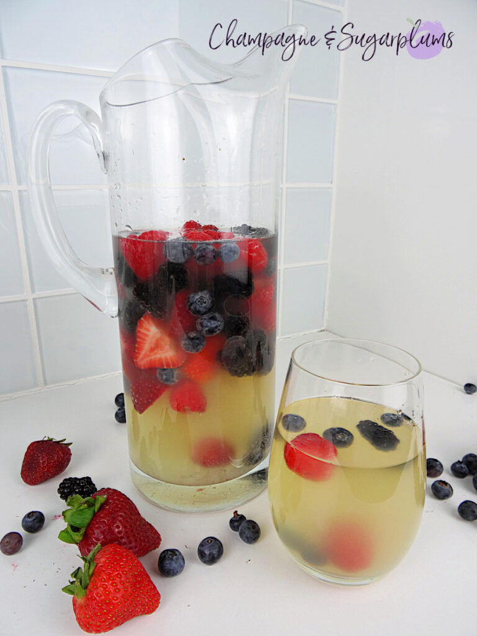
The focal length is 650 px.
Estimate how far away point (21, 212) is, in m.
0.55
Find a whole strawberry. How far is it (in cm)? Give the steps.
Location: (107, 523)
Endpoints: (63, 513), (159, 535)
Size in pixels = √((159 - 63)² + (535 - 513)²) = 98 px
Real size ≈ 5.4 cm
Depth = focal length × real size / size in pixels = 650 × 5.4 / 98 = 35.8 cm
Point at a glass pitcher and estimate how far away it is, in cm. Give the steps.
Location: (185, 262)
Endpoints: (174, 41), (200, 510)
Size in pixels = √((200 - 174)² + (510 - 41)²) = 470 px
Real size ≈ 27.5 cm
Depth = focal length × real size / size in pixels = 650 × 27.5 / 470 = 38.0 cm
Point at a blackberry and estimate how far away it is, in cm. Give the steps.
Location: (377, 435)
Endpoints: (358, 423), (395, 446)
Size in pixels = √((395 - 358)² + (446 - 423)²) = 44 px
Real size ≈ 2.2 cm
Depth = focal length × real size / size in pixels = 650 × 2.2 / 44 = 32.5 cm
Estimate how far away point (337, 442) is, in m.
0.33
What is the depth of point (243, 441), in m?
0.40
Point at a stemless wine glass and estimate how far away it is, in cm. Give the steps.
Location: (348, 458)
Endpoints: (343, 582), (354, 340)
Size in pixels = √((354 - 343)² + (582 - 340)²) = 242 px
Real size ≈ 12.4 cm
Depth = focal length × real size / size in pixels = 650 × 12.4 / 242 = 33.3 cm
